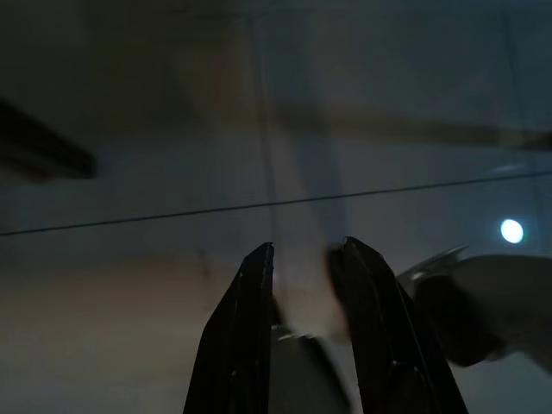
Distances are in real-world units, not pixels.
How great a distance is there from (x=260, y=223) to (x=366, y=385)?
1.829ft

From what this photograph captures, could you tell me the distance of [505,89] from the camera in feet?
2.644

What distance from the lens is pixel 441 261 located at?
1.180ft

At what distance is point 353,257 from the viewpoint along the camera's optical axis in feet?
0.323

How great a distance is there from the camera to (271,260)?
0.103 meters

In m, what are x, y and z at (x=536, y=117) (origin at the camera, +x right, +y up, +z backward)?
(0.604, 0.214, -0.809)

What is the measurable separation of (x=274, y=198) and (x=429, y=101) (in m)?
0.433

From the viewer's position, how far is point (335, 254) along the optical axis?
655mm

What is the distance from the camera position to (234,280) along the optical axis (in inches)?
3.61

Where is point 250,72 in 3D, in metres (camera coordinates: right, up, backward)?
(-0.054, 0.271, -0.691)

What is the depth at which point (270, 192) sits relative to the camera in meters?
0.650

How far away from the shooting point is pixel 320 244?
2.147 feet

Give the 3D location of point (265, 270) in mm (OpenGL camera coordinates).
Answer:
(-3, -17, -96)

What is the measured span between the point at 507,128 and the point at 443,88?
177 mm

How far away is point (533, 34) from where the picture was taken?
0.824 metres
